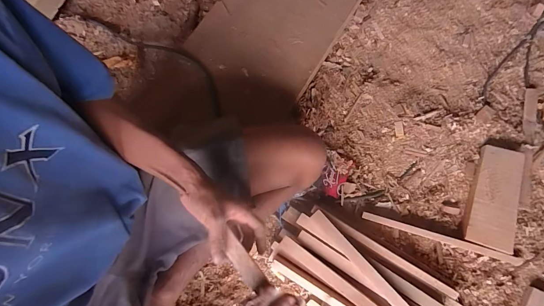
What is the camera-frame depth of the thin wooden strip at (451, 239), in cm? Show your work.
Edges: (362, 214), (522, 263)
Real span parallel to the image plane ≈ 36.3 cm
Span in pixels = √((522 − 362)² + (263 − 214)²) = 167 px
Focal length ≈ 300 px
Distance = focal length × real span ÷ span in pixels = 300 × 36.3 ÷ 167 = 65.2 cm
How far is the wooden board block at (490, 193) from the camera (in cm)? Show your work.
Edges: (500, 147), (486, 248)
Real span parallel to the image plane ≈ 22.5 cm
Span in pixels = √((500 − 486)² + (248 − 147)²) = 102 px
Distance = focal length × real span ÷ span in pixels = 300 × 22.5 ÷ 102 = 66.2 cm
